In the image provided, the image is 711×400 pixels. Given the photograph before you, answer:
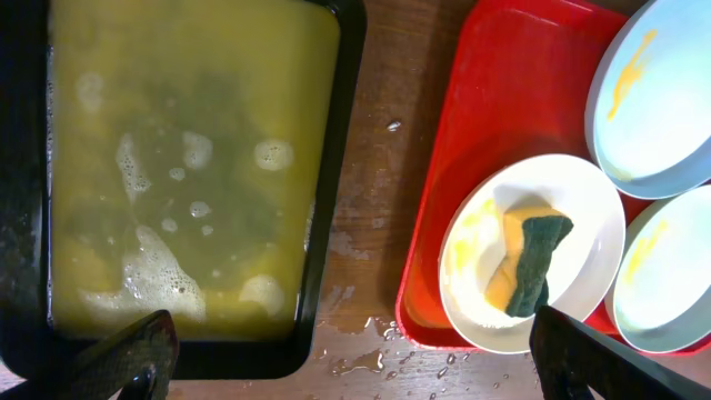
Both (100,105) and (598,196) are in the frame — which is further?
(598,196)

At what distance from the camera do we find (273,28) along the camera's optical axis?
0.784 feet

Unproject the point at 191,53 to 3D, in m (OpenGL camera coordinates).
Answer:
(-0.107, 0.095, -0.232)

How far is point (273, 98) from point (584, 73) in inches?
10.20

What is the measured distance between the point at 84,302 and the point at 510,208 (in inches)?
13.36

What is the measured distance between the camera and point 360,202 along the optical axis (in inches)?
11.28

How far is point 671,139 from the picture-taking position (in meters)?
0.334

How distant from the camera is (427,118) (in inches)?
11.11

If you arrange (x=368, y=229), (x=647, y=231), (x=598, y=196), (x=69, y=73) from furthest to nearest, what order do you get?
1. (x=647, y=231)
2. (x=598, y=196)
3. (x=368, y=229)
4. (x=69, y=73)

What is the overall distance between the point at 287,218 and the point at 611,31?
30.3 centimetres

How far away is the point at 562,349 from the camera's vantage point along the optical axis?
0.266 feet

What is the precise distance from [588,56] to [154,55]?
1.087ft

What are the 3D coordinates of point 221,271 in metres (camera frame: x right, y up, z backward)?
(-0.102, -0.053, -0.271)

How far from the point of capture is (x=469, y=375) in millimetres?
357

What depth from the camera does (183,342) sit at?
276mm

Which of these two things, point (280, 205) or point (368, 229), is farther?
point (368, 229)

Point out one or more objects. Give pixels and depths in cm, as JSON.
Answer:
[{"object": "trays", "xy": [420, 322], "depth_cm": 32.5}]

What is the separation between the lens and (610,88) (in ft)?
0.969
